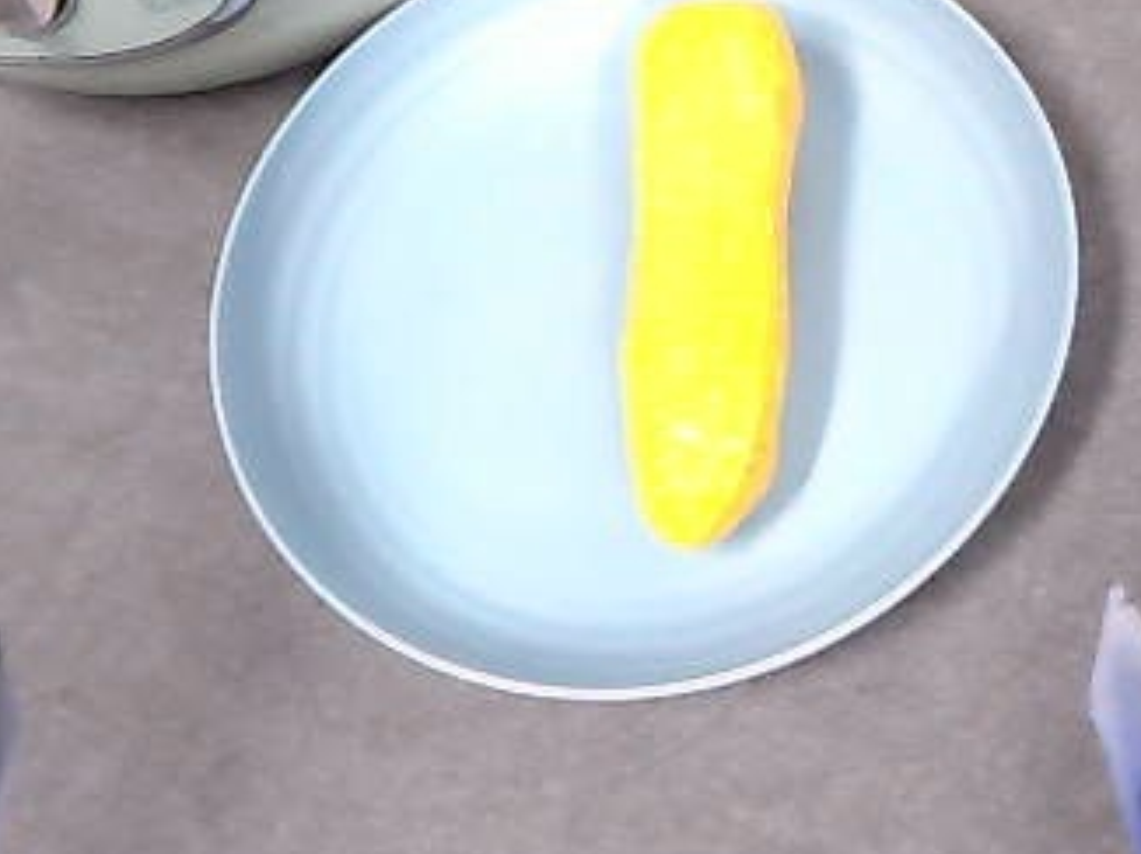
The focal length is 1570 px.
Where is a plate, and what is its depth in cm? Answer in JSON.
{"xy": [442, 341], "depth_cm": 38.5}
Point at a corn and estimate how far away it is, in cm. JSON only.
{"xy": [708, 271], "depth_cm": 34.1}
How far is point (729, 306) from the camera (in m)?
0.337
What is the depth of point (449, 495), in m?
0.367
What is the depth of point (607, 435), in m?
0.364
